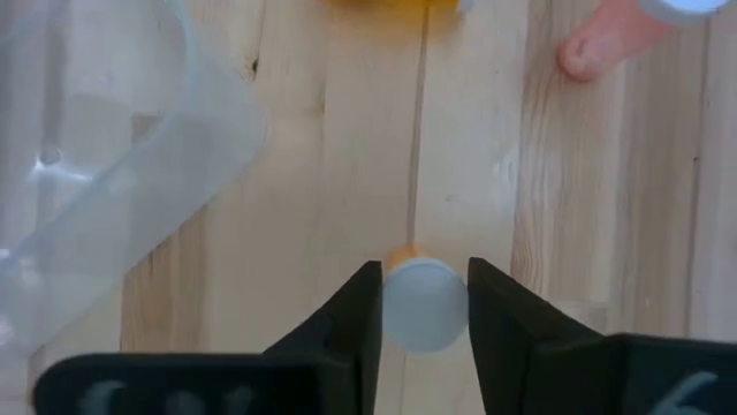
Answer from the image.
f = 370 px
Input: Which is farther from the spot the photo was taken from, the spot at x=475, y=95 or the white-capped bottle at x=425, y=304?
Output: The spot at x=475, y=95
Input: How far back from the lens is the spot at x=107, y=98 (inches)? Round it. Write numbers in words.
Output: Seven inches
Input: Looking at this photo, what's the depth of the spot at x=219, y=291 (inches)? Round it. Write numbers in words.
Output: Seven inches
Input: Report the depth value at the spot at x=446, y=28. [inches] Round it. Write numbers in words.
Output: Seven inches
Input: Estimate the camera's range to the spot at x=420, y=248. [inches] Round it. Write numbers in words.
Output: Seven inches
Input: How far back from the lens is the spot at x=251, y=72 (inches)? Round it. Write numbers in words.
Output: Seven inches
